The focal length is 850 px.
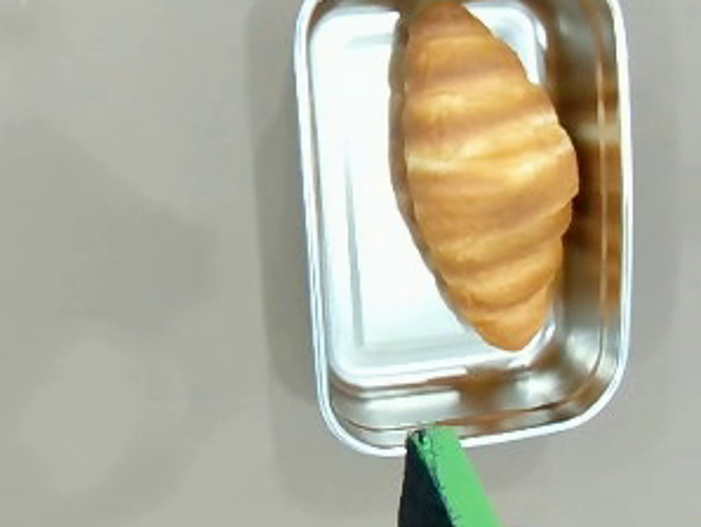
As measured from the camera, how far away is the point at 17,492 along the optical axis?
364 millimetres

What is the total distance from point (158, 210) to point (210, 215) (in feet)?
0.071

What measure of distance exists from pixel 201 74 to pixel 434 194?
106 millimetres

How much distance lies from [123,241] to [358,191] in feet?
0.332

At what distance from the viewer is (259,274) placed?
361mm

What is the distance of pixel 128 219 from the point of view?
0.346 metres

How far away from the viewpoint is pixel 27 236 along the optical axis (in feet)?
1.113

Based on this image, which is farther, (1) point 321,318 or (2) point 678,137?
(2) point 678,137

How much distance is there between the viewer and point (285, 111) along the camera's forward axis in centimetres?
34.8

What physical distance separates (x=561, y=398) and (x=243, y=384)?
142mm

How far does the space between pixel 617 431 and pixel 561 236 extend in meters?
0.124

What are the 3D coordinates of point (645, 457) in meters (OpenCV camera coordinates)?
(0.155, 0.099, 0.419)

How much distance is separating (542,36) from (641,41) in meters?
0.053

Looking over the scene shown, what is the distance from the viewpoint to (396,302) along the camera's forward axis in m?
0.373

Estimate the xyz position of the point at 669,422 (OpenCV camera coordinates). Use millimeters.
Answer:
(166, 81, 417)

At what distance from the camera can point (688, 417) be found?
0.418 m

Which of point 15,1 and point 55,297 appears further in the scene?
point 55,297

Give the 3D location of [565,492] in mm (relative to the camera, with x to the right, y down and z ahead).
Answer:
(111, 115, 414)

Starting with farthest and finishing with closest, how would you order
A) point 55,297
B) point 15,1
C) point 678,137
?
point 678,137, point 55,297, point 15,1

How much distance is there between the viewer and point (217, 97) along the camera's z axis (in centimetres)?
34.1

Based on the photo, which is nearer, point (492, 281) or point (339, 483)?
point (492, 281)

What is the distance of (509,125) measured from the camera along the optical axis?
316 mm

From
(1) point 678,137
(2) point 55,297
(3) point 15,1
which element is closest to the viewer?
(3) point 15,1
